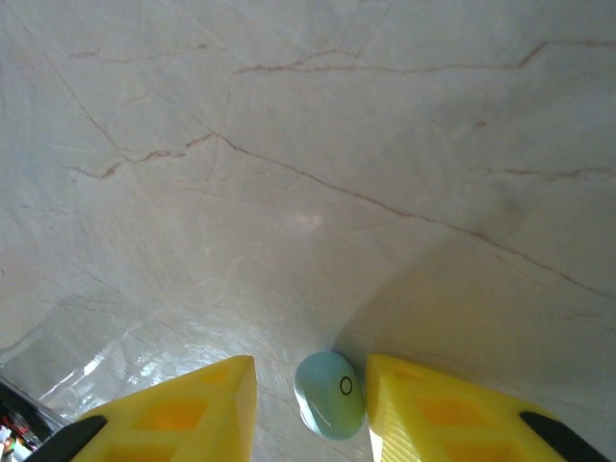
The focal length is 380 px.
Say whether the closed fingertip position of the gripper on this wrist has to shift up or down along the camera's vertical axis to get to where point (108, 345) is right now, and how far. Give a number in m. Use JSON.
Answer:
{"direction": "down", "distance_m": 0.019}

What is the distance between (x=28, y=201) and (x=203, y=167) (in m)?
0.105

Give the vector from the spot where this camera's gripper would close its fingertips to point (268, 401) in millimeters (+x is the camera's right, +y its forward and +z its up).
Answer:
(-13, 35, -22)

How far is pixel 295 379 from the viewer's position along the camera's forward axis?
0.304ft

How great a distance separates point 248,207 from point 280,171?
1.4cm

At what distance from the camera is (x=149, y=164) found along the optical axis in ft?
0.326

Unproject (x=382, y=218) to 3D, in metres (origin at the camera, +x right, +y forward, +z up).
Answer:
(0.015, 0.072, 0.003)

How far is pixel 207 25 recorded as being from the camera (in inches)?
2.79

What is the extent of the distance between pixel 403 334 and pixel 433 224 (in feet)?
0.092

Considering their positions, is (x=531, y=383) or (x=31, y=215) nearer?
(x=531, y=383)

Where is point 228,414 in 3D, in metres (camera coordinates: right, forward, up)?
(-0.013, 0.066, -0.032)

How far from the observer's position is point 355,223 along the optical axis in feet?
0.247

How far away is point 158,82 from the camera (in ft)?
0.275

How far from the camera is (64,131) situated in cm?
11.2

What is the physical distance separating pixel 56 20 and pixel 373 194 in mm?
88

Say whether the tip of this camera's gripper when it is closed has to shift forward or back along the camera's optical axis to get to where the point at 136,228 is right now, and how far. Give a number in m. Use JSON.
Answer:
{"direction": "forward", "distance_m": 0.025}

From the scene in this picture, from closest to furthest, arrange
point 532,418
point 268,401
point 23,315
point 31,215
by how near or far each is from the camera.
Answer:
1. point 532,418
2. point 268,401
3. point 31,215
4. point 23,315

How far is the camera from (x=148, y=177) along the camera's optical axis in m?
0.102

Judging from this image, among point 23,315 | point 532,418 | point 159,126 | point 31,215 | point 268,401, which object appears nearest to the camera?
point 532,418

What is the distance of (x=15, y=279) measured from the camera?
0.679 ft

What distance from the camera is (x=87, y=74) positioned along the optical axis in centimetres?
9.5

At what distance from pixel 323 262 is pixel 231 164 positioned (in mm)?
30

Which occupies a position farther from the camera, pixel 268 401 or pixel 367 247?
pixel 268 401

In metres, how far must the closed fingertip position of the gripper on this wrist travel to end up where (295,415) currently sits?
0.039

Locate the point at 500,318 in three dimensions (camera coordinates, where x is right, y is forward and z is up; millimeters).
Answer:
(36, 69, -16)

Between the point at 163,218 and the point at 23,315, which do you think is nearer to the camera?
the point at 163,218

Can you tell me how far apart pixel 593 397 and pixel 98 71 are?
0.126 metres
